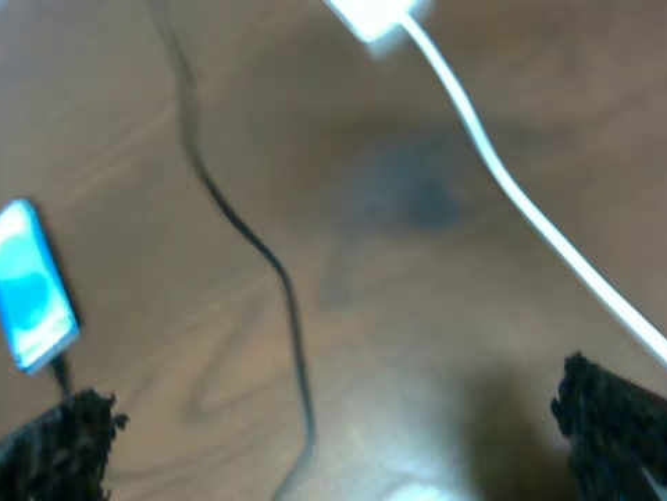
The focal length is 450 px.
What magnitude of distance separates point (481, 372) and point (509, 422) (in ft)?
0.107

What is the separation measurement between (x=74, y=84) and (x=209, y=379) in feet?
1.088

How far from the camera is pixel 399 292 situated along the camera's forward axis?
0.312 metres

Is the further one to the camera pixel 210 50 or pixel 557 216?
pixel 210 50

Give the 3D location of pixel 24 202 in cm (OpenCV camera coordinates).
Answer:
(-30.1, -4.7, 42.4)

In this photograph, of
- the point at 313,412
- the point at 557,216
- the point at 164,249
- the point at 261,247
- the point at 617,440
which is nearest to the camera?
the point at 617,440

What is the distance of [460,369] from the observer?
0.292 m

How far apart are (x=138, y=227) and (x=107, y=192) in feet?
0.171

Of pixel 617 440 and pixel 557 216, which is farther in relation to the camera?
pixel 557 216

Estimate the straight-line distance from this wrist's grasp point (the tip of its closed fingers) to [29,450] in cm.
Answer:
5.1

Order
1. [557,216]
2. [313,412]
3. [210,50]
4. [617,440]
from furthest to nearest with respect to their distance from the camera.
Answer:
1. [210,50]
2. [313,412]
3. [557,216]
4. [617,440]

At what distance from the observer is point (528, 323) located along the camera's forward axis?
0.285 m

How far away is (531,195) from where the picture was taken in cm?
29.8

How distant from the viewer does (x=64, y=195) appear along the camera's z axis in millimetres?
420

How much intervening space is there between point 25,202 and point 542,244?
0.459 meters

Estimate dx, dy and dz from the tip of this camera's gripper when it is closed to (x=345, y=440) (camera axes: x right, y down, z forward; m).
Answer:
(0.012, 0.093, 0.210)

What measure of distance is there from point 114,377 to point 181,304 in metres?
0.086

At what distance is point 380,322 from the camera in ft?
1.024

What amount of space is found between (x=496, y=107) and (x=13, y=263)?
44.3 cm

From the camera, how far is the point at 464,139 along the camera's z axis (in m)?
0.318

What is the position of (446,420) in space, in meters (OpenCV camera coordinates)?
(0.072, 0.108, 0.289)

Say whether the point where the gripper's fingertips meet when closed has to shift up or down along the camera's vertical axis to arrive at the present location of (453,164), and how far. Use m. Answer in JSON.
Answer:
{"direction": "up", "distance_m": 0.094}

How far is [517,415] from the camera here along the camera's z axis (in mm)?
278

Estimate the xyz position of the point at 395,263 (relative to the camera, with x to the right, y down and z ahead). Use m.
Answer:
(0.043, 0.009, 0.316)

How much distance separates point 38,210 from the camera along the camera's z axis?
16.81 inches

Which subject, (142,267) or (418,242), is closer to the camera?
(418,242)

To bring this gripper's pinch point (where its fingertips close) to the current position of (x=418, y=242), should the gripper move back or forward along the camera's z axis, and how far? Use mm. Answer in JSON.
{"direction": "forward", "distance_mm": 219}
